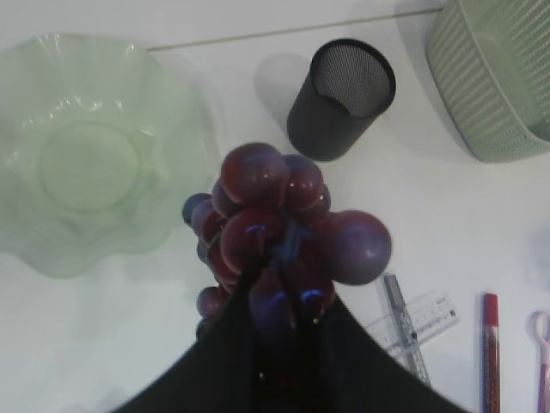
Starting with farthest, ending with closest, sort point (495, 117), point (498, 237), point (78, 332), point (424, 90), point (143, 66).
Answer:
point (424, 90) → point (498, 237) → point (495, 117) → point (143, 66) → point (78, 332)

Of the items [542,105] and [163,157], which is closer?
[163,157]

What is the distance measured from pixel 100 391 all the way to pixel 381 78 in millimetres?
377

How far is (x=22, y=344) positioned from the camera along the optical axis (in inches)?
14.11

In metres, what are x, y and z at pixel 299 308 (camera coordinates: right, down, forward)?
(0.005, 0.026, 0.095)

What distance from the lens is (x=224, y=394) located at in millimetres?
66

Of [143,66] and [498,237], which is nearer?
[143,66]

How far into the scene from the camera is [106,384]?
1.188 feet

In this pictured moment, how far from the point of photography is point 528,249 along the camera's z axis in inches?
19.40

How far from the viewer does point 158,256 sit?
15.88 inches

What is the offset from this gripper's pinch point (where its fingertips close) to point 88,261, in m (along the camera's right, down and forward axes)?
(-0.167, 0.030, 0.256)

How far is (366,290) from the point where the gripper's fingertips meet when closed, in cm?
33.6

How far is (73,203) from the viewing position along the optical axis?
1.312ft

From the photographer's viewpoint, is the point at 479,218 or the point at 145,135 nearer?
the point at 145,135

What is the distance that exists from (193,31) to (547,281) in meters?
0.49

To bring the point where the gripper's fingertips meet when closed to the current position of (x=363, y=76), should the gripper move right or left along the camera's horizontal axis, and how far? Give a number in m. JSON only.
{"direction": "right", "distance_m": 0.087}

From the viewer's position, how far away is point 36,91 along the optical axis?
40.2 centimetres

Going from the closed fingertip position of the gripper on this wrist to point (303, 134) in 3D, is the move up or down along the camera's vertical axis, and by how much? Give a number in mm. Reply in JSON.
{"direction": "up", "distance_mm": 92}

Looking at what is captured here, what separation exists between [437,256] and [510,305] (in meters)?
0.10

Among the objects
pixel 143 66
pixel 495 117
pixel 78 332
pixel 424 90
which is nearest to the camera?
pixel 78 332

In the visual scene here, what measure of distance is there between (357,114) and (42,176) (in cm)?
32.6

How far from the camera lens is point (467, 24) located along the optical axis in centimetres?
45.0

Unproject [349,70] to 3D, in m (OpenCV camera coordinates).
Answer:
(0.075, -0.124, 0.430)

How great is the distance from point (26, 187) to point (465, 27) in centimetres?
46.7

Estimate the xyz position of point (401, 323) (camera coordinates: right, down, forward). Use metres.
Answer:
(0.128, 0.132, 0.430)

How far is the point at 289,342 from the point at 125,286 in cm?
33.3

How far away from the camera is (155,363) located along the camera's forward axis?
375mm
